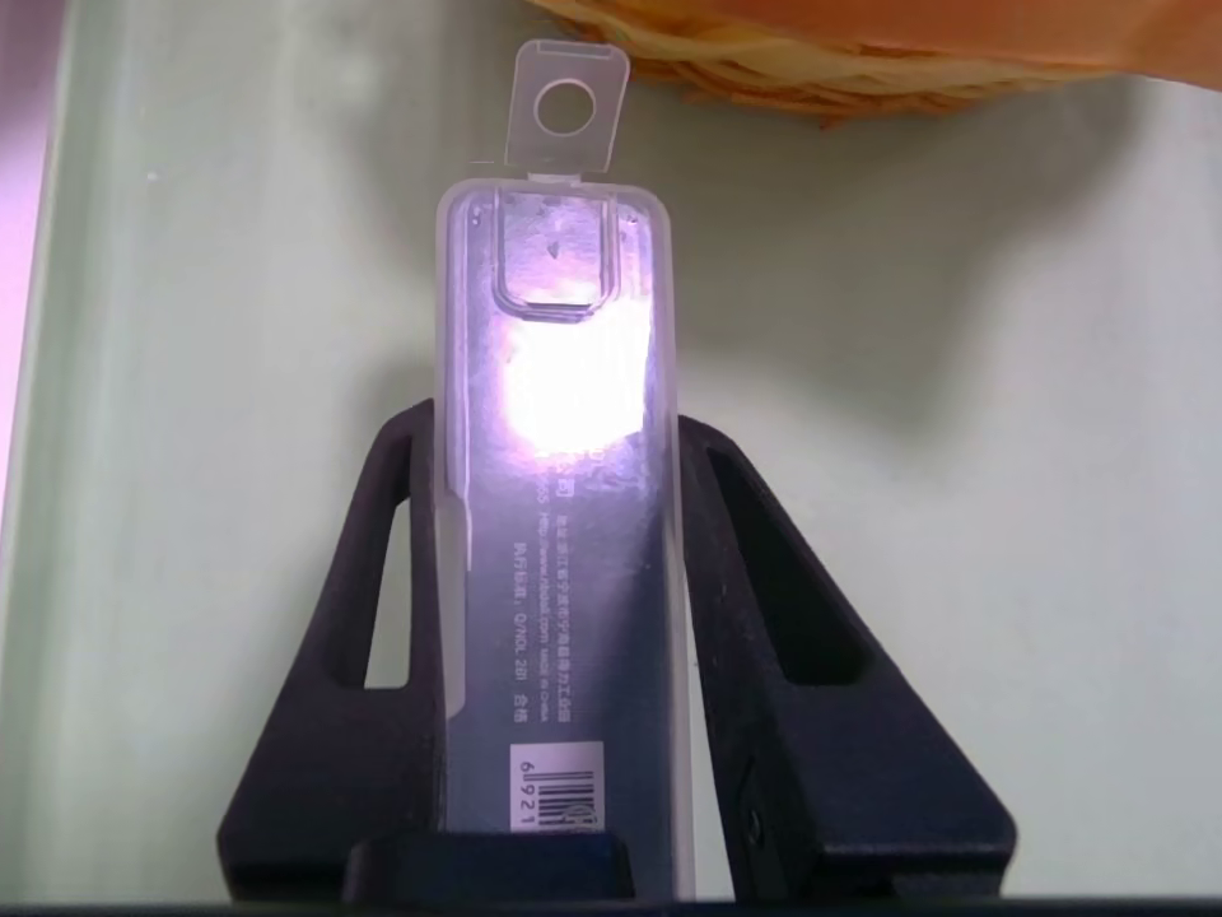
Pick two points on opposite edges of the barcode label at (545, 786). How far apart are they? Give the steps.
Real span ≈ 1.4 cm
Opposite edges: (509, 786), (603, 786)
Apparent span = 603 − 509 = 94 px
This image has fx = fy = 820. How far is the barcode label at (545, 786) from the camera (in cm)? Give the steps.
Depth = focal length × real span ÷ apparent span = 820 × 1.4 ÷ 94 = 12.2 cm
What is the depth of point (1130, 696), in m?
0.158
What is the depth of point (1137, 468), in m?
0.166
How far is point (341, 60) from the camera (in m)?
0.182
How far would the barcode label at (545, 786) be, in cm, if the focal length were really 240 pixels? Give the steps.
Depth = focal length × real span ÷ apparent span = 240 × 1.4 ÷ 94 = 3.6 cm
